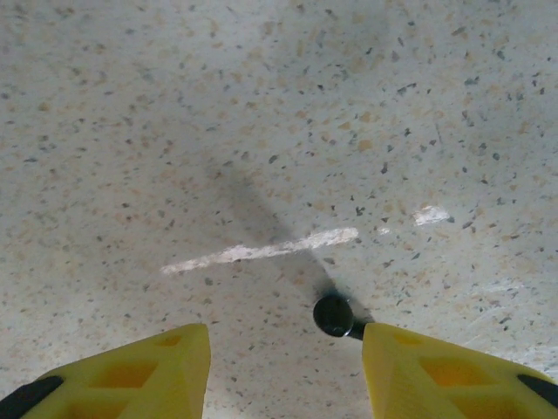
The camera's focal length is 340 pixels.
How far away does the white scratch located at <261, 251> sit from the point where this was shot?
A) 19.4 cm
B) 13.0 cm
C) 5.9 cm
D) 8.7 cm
B
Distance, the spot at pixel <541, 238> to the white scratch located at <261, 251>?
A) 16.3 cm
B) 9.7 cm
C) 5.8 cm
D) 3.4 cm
B
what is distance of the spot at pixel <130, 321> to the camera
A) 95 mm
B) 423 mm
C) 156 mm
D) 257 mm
C
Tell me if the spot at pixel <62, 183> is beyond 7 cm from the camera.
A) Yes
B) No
A
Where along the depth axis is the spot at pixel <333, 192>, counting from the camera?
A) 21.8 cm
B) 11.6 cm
B
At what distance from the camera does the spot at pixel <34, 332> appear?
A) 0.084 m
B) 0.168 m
B
